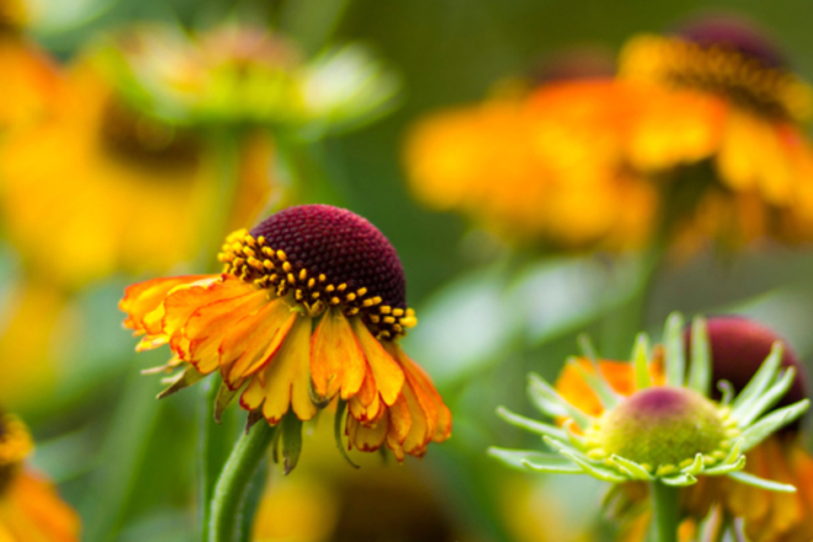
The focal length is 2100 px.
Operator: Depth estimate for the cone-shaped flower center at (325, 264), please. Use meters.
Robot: roughly 0.227 m
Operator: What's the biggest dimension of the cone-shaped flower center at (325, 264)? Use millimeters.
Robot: roughly 20 mm
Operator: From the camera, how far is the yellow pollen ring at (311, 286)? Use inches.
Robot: roughly 8.9 in
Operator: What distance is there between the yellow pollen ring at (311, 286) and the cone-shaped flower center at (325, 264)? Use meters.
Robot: roughly 0.003 m
